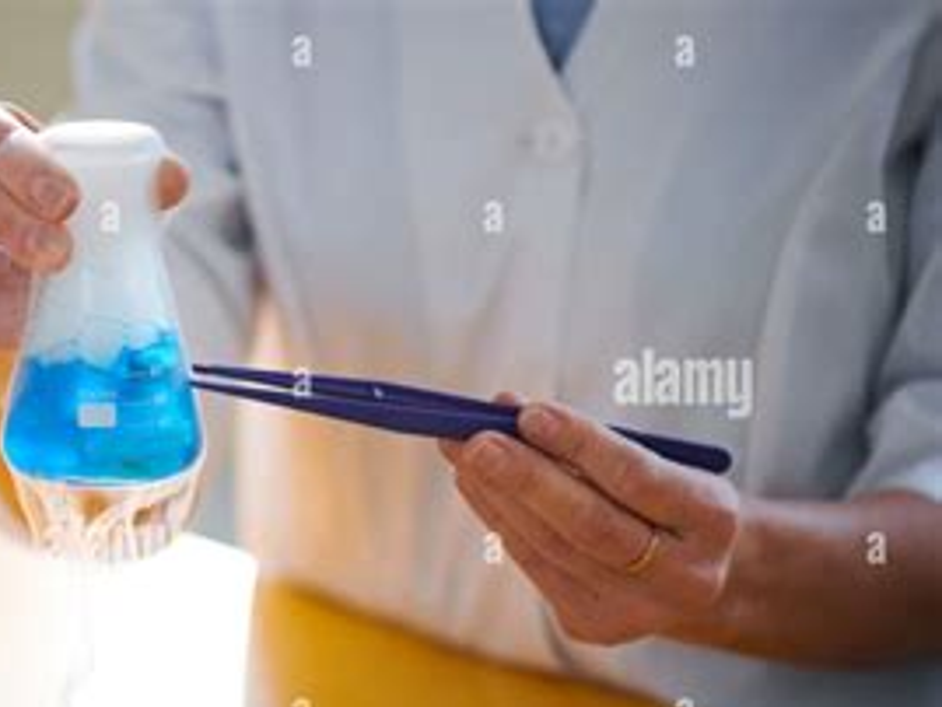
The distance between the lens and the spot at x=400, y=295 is 149 cm.
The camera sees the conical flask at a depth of 117 cm.
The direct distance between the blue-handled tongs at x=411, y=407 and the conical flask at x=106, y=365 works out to 10 cm.
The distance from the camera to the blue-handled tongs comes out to 119 cm.
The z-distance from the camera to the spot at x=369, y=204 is 149 cm.
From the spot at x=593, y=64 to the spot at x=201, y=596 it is 25 cm.
